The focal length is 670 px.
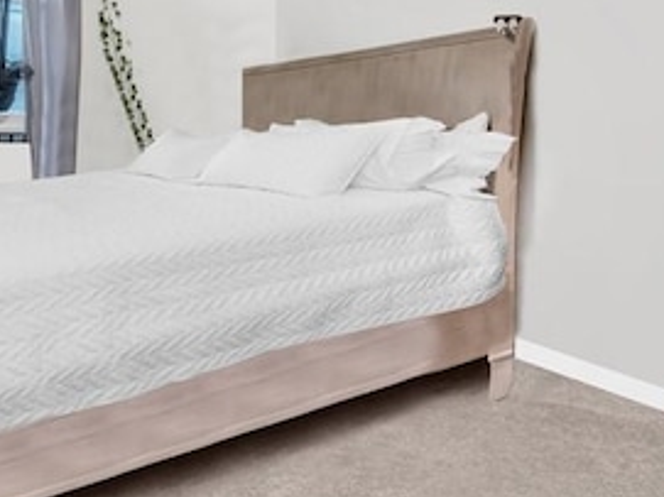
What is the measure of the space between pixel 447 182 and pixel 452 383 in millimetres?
731

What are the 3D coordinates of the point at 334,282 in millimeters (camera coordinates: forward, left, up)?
(1895, -10, -83)

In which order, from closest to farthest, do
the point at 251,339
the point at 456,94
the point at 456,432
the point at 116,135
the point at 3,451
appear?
the point at 3,451 → the point at 251,339 → the point at 456,432 → the point at 456,94 → the point at 116,135

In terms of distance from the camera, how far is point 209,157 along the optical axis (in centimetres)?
281

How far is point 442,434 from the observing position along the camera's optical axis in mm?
2115

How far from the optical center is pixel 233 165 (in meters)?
2.56

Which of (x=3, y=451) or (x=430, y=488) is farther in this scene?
(x=430, y=488)

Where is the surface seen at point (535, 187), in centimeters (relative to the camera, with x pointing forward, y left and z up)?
(255, -78, 24)

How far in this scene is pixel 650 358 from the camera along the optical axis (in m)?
2.29

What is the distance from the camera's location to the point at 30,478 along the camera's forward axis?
60.0 inches

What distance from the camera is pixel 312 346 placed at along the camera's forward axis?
189 cm

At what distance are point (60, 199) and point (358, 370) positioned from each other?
1.08 metres

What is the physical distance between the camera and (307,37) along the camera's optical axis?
3.73 m

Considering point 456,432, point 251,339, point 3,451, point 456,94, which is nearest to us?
point 3,451

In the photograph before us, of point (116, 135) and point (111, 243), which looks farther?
point (116, 135)

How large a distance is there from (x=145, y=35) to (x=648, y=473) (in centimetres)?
304

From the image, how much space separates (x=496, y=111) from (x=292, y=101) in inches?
52.5

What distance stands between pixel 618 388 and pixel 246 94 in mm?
2483

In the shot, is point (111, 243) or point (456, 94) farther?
point (456, 94)

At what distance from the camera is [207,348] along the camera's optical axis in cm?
168

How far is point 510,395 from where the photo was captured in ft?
7.86

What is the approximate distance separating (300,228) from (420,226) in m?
0.46

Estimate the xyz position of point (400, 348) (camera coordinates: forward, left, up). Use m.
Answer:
(2.09, -0.21, -0.29)
